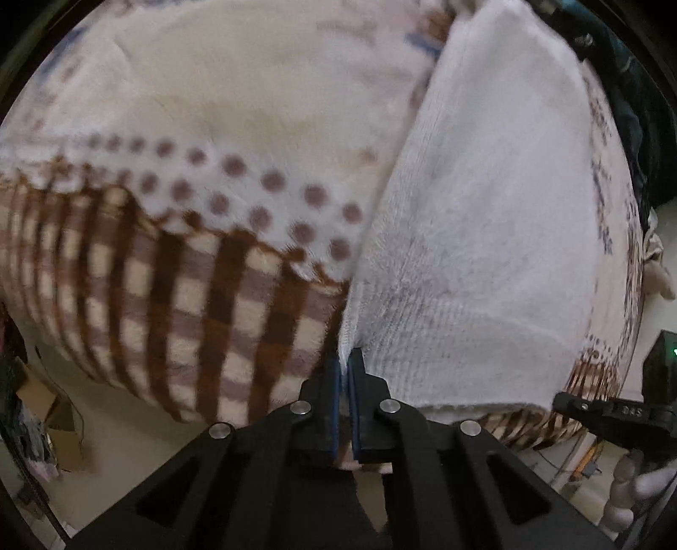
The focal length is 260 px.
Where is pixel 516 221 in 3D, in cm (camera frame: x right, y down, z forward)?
(13.4, -5.1, 16.4)

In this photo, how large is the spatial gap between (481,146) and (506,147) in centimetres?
3.1

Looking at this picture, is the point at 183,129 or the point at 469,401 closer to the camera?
the point at 183,129

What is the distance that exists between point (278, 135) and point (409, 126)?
8.1 cm

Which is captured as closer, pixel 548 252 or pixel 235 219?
pixel 235 219

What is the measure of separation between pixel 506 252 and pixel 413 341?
98 millimetres

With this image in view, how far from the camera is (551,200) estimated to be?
174 millimetres

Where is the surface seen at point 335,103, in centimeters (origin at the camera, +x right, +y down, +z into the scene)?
(-0.5, -11.0, 12.7)

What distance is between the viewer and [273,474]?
0.052 meters

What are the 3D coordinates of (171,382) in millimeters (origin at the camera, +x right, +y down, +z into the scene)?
(-109, 60, 129)

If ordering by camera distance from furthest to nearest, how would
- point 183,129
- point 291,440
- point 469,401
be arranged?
point 469,401 → point 183,129 → point 291,440

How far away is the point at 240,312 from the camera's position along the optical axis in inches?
5.32

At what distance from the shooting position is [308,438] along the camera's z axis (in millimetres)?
69

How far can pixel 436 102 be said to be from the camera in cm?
13.6

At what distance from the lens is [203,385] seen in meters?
0.135

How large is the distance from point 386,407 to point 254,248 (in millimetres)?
102

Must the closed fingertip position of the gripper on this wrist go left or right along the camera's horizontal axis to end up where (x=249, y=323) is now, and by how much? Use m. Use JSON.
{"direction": "left", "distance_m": 0.052}

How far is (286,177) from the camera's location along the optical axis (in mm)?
129

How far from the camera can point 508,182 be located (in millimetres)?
159

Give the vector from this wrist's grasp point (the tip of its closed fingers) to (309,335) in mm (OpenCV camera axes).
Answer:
(-19, -7, 13)

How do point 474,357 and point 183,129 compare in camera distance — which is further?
point 474,357

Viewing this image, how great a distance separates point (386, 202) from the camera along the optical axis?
0.136 metres

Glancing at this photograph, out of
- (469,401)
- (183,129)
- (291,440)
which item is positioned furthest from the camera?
(469,401)

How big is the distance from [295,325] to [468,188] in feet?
0.465

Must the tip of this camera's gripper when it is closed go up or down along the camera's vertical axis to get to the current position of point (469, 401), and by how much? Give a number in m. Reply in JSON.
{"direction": "down", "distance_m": 0.046}

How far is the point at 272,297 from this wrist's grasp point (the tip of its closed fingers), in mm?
49

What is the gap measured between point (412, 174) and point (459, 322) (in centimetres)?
9.9
